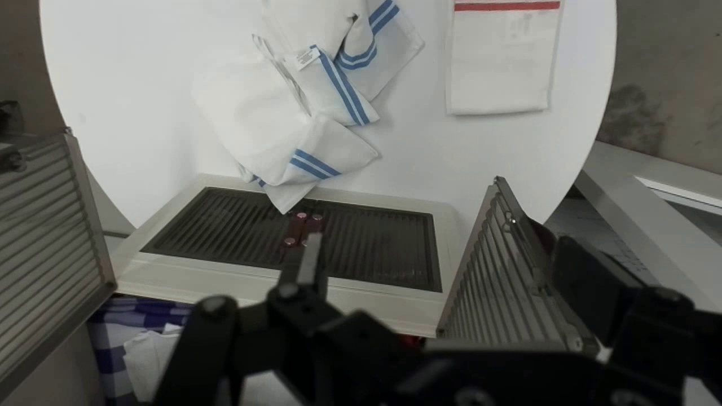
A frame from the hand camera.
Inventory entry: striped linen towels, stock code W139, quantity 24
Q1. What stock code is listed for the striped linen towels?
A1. Stock code W139

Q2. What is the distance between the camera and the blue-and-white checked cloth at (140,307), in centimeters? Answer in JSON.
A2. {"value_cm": 48.8}

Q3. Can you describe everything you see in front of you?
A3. I see white cloths on a rounded white surface, some with blue stripes in a loose pile and one with a red stripe lying flat to the right. Below them is a cream-framed piece with a dark ribbed panel, with slatted panels standing open on either side. A checked cloth shows at the lower left, and dark gripper parts cover much of the bottom of the view.

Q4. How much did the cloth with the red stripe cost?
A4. I can't tell what it cost, since no price for it can be read in the photo.

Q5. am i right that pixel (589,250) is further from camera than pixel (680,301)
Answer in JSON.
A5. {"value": true}

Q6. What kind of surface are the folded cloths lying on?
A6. They are lying on a smooth white surface with a rounded edge.

